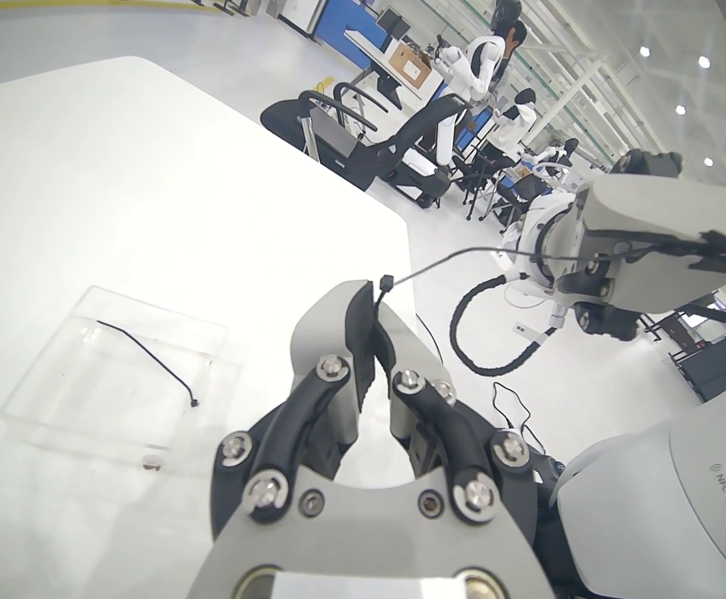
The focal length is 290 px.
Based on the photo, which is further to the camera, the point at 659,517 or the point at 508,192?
the point at 508,192

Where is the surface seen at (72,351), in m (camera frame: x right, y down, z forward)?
(-0.206, 0.036, 0.194)

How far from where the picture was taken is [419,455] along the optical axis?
84 mm

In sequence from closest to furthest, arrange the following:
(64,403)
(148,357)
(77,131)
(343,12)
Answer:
1. (64,403)
2. (148,357)
3. (77,131)
4. (343,12)

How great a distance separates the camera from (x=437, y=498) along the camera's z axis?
6.1 centimetres

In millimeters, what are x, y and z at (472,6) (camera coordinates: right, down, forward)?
(1578, -4294, 3864)

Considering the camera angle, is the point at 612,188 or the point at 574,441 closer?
the point at 612,188

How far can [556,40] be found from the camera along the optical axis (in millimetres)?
3920

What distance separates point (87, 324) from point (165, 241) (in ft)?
0.382

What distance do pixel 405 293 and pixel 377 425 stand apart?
0.766ft

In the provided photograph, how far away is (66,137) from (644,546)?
2.588ft

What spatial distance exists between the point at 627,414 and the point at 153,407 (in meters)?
3.207

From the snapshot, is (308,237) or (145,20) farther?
(145,20)

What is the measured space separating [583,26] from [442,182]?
4072 millimetres

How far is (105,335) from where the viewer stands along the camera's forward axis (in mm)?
211

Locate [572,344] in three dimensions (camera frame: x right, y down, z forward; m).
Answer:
(1.961, 0.422, 2.562)

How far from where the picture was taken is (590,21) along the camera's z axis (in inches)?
139.69

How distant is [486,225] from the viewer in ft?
11.199

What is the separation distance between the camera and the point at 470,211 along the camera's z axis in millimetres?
3145

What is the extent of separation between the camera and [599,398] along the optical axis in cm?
215.2

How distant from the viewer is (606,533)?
0.316 metres

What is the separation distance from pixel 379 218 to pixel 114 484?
21.22 inches

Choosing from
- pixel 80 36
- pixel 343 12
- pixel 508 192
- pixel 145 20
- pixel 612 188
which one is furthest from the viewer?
pixel 343 12
